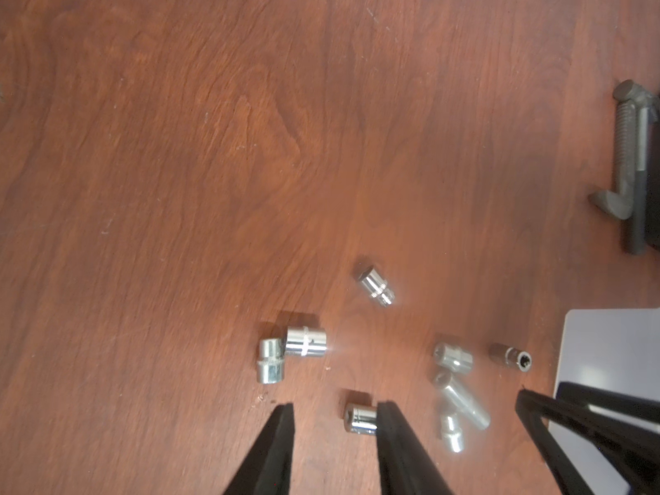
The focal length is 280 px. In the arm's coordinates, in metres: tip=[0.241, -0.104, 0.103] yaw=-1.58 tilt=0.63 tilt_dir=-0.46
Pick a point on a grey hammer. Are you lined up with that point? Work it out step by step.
Grey hammer: pixel (629, 163)
Where the gripper would land if lowered vertically: (300, 354)
Error right in the picture ≈ 0.341 m
Error up in the picture ≈ 0.152 m
Picture right, in the arm's axes = (cos(yaw), sin(yaw)) = (cos(-1.58), sin(-1.58)) = (-0.009, -1.000)
Picture up, in the arm's axes = (-sin(yaw), cos(yaw)) = (1.000, -0.009)
Move = error right × picture right + error up × picture up = 0.341 × (-0.009, -1.000) + 0.152 × (1.000, -0.009) = (0.149, -0.342) m
Target = tip + move = (0.241, -0.104) + (0.149, -0.342) = (0.390, -0.446) m
Distance to move = √(0.149² + (-0.342)²) = 0.373 m
Lined up (within 0.02 m)? 0.373 ≥ 0.02, so no
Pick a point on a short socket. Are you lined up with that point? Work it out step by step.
Short socket: pixel (361, 419)
Where the gripper would land if lowered vertically: (300, 354)
Error right in the picture ≈ 0.041 m
Error up in the picture ≈ -0.044 m
Picture right, in the arm's axes = (cos(yaw), sin(yaw)) = (cos(-1.58), sin(-1.58)) = (-0.009, -1.000)
Picture up, in the arm's axes = (-sin(yaw), cos(yaw)) = (1.000, -0.009)
Move = error right × picture right + error up × picture up = 0.041 × (-0.009, -1.000) + (-0.044) × (1.000, -0.009) = (-0.044, -0.041) m
Target = tip + move = (0.241, -0.104) + (-0.044, -0.041) = (0.197, -0.145) m
Distance to move = √((-0.044)² + (-0.041)²) = 0.060 m
Lined up (within 0.02 m)? 0.060 ≥ 0.02, so no
